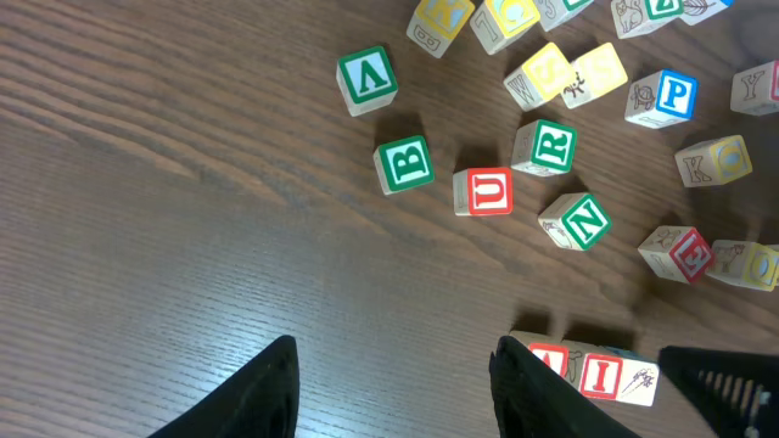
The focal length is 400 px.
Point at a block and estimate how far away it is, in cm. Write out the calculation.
Pixel: (661, 101)
Endpoints: (656, 127), (668, 70)
Span in the image = sqrt((668 - 656)^2 + (127 - 70)^2) = 58 px
Real span: about 4.0 cm
Distance from the camera = focal length * real span / span in the image = 400 * 4.0 / 58 = 27.6 cm
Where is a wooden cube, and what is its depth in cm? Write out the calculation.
Pixel: (674, 250)
Endpoints: (658, 229), (697, 278)
Span in the image = sqrt((697 - 658)^2 + (278 - 229)^2) = 63 px
Real span: about 4.3 cm
Distance from the camera = focal length * real span / span in the image = 400 * 4.3 / 63 = 27.3 cm
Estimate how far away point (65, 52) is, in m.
0.243
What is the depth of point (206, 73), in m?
0.256
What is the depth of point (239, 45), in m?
0.259
